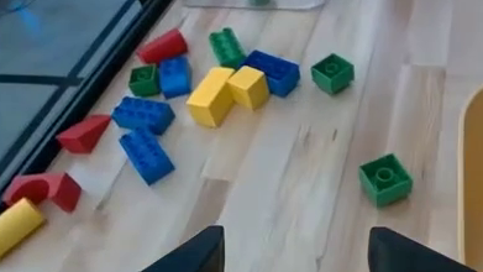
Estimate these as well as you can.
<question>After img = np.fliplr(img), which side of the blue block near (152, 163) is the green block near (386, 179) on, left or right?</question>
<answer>Left.</answer>
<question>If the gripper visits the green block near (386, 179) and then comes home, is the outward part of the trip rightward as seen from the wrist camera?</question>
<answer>Yes.</answer>
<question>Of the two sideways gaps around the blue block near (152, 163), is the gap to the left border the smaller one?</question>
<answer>Yes.</answer>
